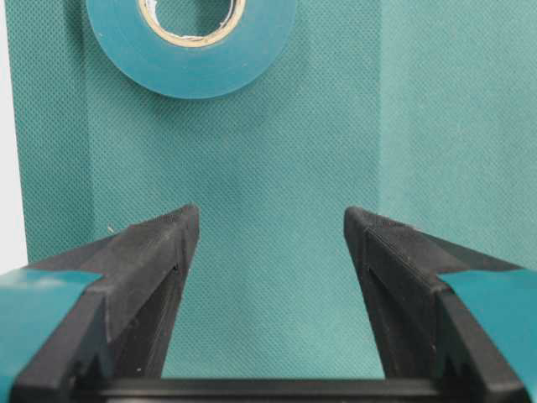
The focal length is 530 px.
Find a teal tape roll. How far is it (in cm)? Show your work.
Location: (210, 66)
Endpoints: (103, 49), (281, 49)
Apparent size = 281 - 103 = 178 px
Physical size ≈ 6.0 cm
Depth = focal length × physical size / apparent size = 530 × 6.0 / 178 = 17.9 cm
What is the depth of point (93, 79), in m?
0.196
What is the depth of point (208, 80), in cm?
18.0
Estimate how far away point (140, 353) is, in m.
0.123
